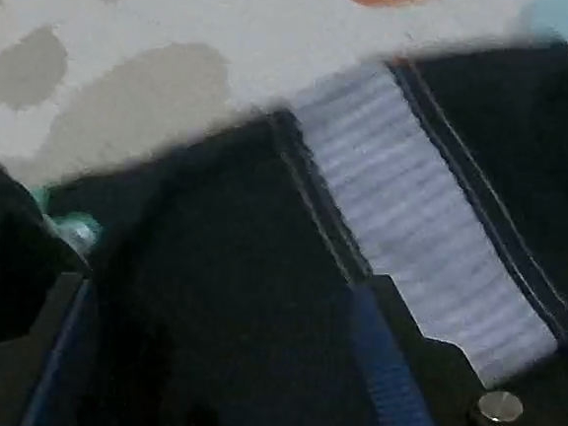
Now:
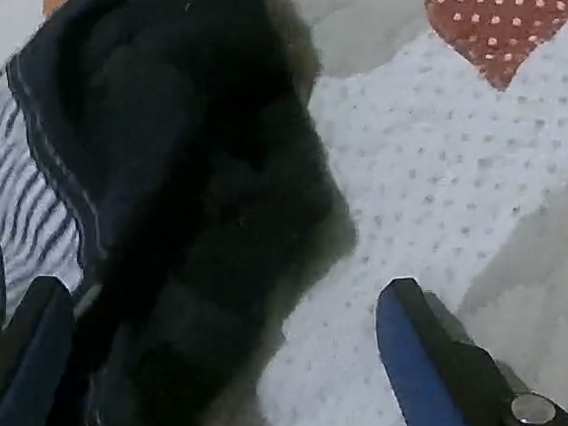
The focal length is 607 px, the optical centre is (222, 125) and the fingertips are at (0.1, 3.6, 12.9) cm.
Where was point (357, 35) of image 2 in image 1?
out of view
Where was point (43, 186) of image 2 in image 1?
[469, 231]
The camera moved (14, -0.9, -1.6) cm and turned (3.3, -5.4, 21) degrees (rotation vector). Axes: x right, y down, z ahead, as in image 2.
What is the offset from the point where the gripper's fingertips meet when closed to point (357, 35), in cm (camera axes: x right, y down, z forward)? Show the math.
Match in image 1: out of view, so can't triangulate
Depth by eye ≈ 15.8 cm
Right of the camera = (x - centre x) · depth / focal length = (357 - 222) · 15.8 / 607 = 3.5 cm
Down from the camera = (y - centre y) · depth / focal length = (35 - 125) · 15.8 / 607 = -2.3 cm
Offset = (right, down, depth) - fingertips = (3.5, -2.3, 15.8) - (0.1, 3.6, 12.9) = (3.4, -5.9, 2.9) cm
Between the fingers? no
